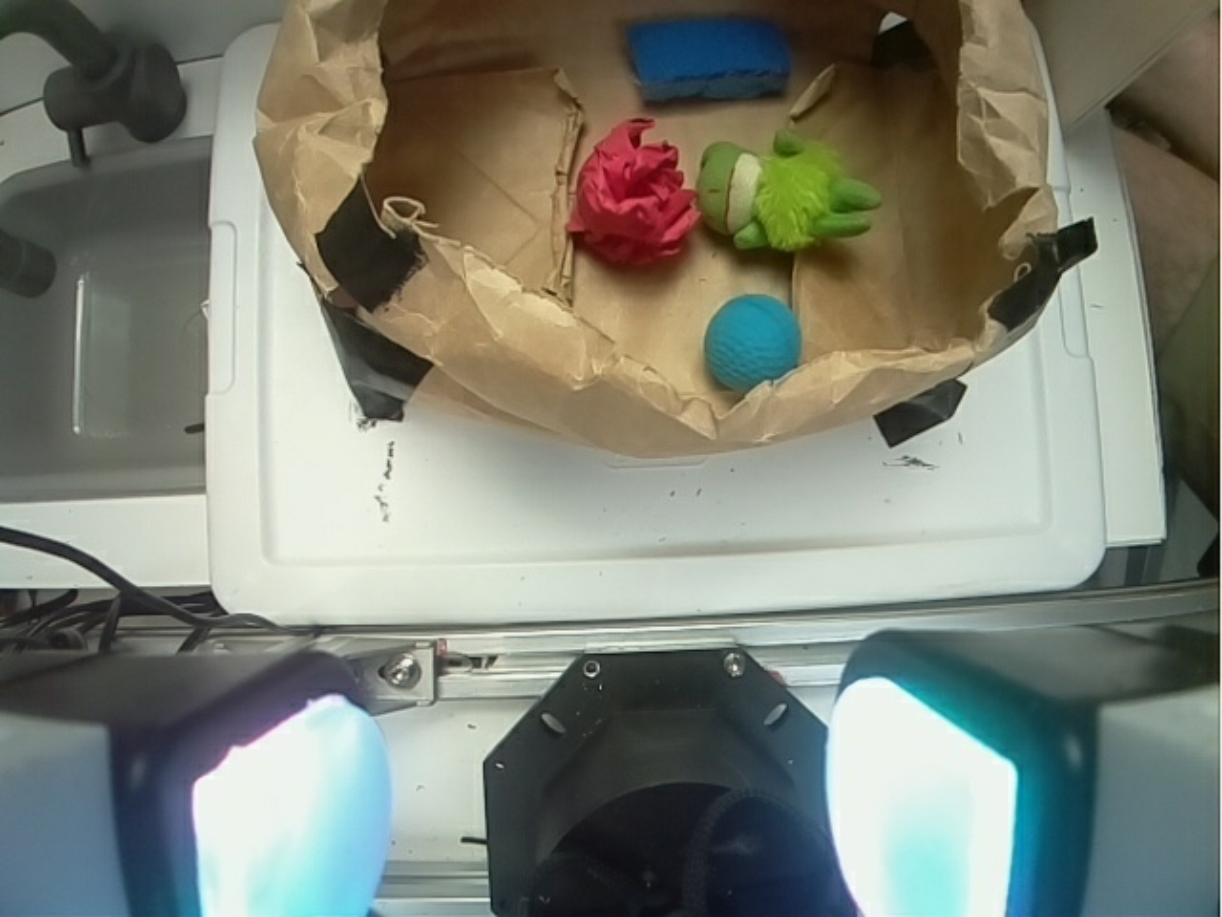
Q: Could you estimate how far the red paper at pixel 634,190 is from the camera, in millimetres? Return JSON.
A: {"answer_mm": 245}
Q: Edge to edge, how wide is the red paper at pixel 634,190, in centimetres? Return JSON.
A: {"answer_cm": 5.0}
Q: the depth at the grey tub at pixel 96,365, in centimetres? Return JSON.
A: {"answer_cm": 36.7}
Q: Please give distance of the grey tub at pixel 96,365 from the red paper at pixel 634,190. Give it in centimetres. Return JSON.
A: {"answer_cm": 34.4}
